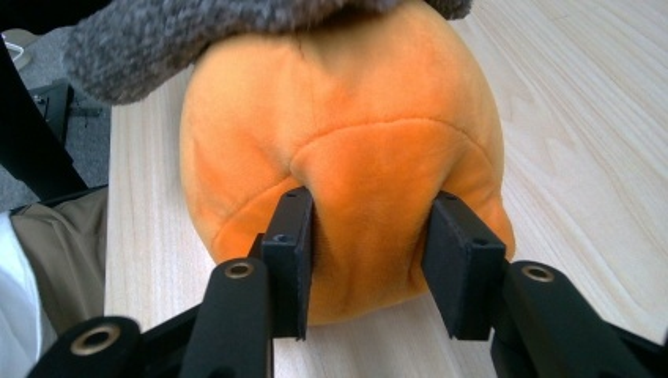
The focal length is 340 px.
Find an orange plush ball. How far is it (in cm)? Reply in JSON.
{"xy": [347, 134], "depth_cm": 8.0}
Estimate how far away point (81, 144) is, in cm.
106.5
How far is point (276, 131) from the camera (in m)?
0.084
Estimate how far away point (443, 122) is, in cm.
8.2
